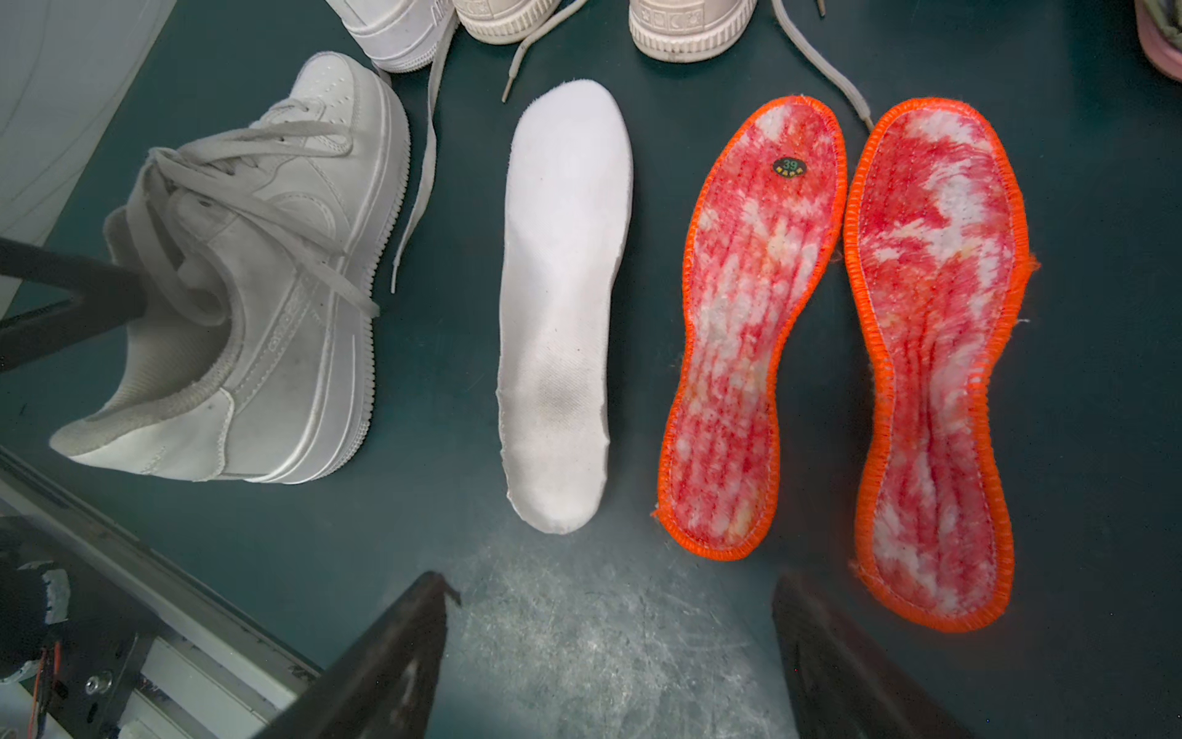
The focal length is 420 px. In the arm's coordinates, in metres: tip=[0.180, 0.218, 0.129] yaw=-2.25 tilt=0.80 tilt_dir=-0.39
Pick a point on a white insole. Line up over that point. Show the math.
White insole: pixel (563, 300)
Where the gripper would land: (678, 546)
Offset right in the picture: about -0.055 m
Offset up in the picture: about 0.121 m
Picture right, in the arm's axes = (cos(yaw), sin(yaw)) = (cos(-2.25), sin(-2.25)) = (-0.628, -0.778)
Picture up, in the arm's axes = (-sin(yaw), cos(yaw)) = (0.778, -0.628)
Move = offset right * picture right + offset up * picture up = -0.055 * (-0.628, -0.778) + 0.121 * (0.778, -0.628) = (0.129, -0.033) m
Target = tip + move = (0.180, 0.218) + (0.129, -0.033) = (0.309, 0.185) m
Length of the move = sqrt(0.129^2 + (-0.033)^2) = 0.133 m
Lined up already (within 0.02 m)? 0.133 >= 0.02, so no
